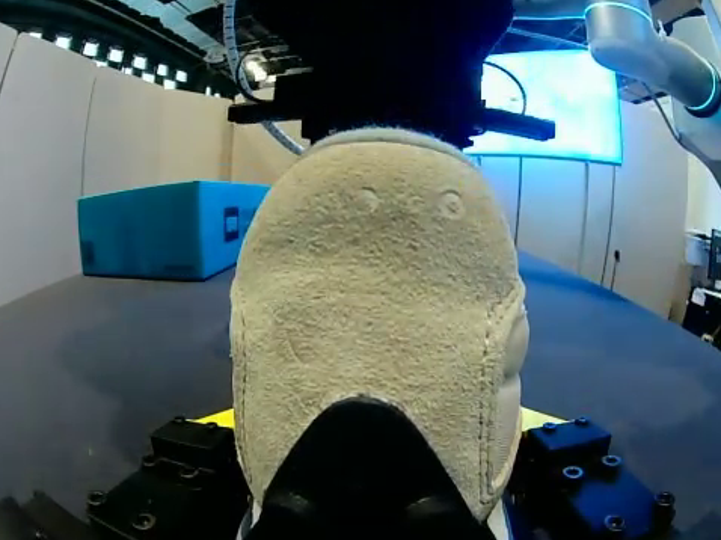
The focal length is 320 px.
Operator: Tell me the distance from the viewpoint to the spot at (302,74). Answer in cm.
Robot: ~10.6 centimeters
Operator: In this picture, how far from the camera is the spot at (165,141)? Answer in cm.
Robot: ~205.8 centimeters
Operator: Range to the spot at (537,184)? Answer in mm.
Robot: ~1938 millimeters
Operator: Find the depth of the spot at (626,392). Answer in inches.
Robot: ~6.0 inches
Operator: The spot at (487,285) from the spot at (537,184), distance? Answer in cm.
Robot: ~231.4 centimeters
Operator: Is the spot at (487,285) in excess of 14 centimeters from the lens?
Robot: no
